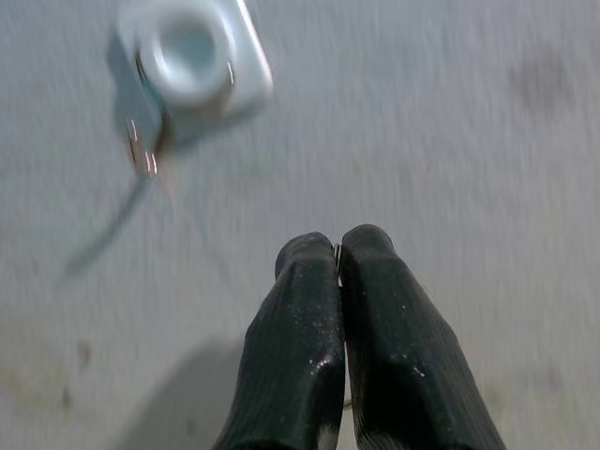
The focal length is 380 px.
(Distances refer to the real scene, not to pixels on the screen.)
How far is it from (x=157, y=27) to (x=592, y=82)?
0.14 metres

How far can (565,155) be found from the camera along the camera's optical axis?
0.13m

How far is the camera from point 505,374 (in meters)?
0.15

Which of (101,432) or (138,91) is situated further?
(101,432)

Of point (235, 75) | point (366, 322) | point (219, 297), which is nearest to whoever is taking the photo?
point (366, 322)

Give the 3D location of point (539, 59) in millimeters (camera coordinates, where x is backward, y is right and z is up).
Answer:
(-121, 77, 51)

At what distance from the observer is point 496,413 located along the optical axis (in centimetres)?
15.0

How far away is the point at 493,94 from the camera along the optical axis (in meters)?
0.12

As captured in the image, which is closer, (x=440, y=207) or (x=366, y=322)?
(x=366, y=322)

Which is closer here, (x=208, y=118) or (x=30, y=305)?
(x=208, y=118)

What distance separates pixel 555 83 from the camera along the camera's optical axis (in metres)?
0.12

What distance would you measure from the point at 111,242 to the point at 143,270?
0.02 metres

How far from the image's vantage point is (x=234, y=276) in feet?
0.49

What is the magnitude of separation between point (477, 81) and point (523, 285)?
0.246 feet

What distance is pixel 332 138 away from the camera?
13.2cm

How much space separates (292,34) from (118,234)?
100mm

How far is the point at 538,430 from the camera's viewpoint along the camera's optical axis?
5.90 inches

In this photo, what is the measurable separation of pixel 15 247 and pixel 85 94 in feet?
0.24

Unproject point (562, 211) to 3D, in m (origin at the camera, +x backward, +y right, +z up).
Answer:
(-0.131, 0.091, 0.003)

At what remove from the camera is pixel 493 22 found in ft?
0.39

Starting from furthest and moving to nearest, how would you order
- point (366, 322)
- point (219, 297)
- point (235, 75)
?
point (219, 297) > point (235, 75) > point (366, 322)

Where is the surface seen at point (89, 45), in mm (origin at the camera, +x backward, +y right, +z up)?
(-133, -74, 61)

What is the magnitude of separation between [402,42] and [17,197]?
0.16m
